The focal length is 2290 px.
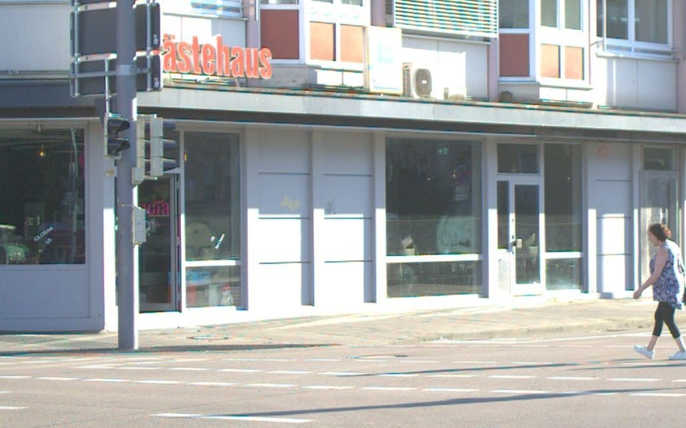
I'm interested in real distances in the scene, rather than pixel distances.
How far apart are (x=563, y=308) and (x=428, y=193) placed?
338 inches

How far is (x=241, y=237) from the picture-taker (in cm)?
3719

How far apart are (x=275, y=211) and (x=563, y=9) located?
8.71 m

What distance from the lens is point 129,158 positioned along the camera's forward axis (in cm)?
3132

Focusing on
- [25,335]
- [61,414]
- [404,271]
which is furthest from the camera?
[404,271]

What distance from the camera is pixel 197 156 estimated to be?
36293mm

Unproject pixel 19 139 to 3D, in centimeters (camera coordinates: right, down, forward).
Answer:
(-496, -115, 3509)

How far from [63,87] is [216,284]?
507 centimetres

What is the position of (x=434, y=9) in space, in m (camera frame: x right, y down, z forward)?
(1.61, -3.59, 40.62)

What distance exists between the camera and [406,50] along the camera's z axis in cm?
3853

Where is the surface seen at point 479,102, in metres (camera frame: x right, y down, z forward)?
(2.47, -2.01, 41.54)

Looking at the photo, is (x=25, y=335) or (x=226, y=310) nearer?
(x=25, y=335)

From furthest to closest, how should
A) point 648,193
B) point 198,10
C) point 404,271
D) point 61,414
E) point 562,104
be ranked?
point 648,193 > point 562,104 > point 404,271 > point 198,10 > point 61,414

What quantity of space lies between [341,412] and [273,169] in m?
18.9

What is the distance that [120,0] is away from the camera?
3264cm

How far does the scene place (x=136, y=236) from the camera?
3524cm

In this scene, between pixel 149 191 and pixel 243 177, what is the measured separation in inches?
564

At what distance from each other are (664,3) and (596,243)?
6051mm

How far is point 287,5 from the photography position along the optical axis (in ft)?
125

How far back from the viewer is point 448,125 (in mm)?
39901

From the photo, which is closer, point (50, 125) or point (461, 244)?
point (50, 125)

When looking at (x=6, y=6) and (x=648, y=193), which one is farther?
(x=648, y=193)

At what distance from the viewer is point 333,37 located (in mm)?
38138
